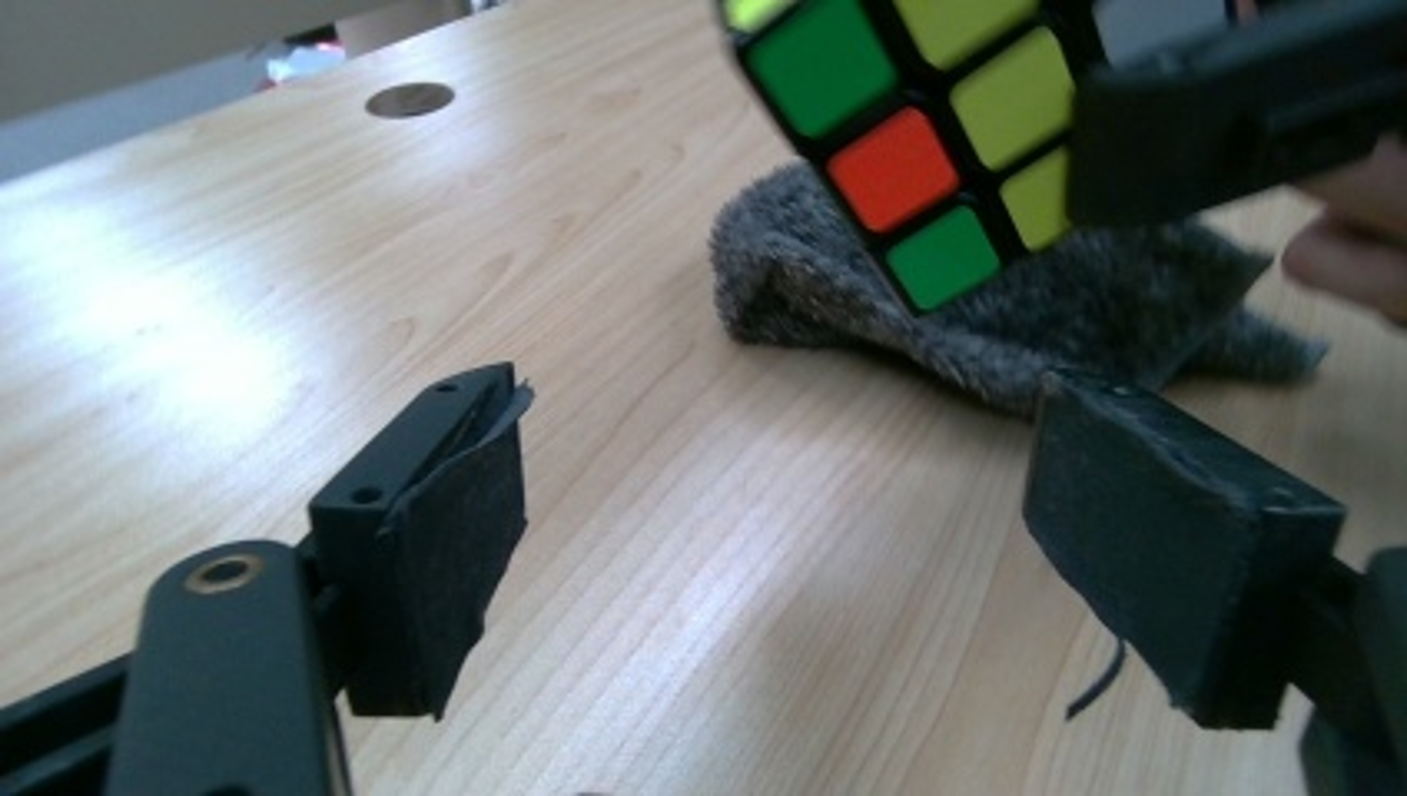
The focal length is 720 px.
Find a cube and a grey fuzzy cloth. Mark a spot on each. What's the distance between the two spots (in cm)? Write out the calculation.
Cube: pixel (904, 140), depth ≈ 9.8 cm
Grey fuzzy cloth: pixel (997, 313), depth ≈ 22.4 cm
Difference in the image plane ≈ 6.6 cm
Depth difference = 22.4 - 9.8 = 12.6 cm
Total distance = √(difference in the image plane² + depth difference²) = √(6.6² + 12.6²) = 14.2 cm
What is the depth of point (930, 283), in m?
0.11
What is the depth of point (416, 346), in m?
0.25
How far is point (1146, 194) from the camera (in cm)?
9.7
